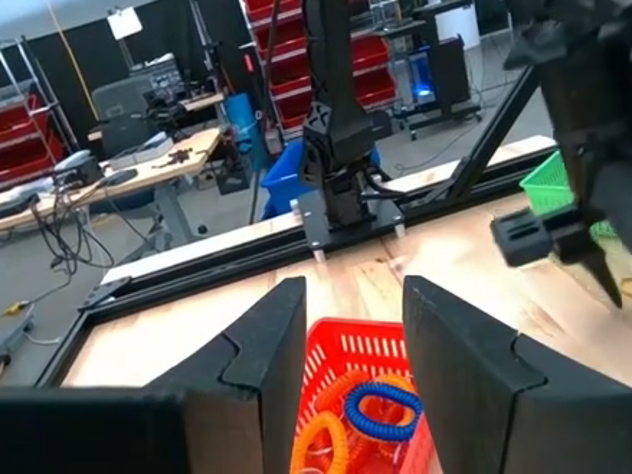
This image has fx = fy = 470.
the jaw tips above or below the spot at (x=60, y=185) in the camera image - below
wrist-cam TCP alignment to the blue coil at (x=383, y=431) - 3.2 cm to the right / 16.7 cm down
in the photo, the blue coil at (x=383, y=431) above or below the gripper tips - below
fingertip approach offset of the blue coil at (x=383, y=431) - 13.0 cm
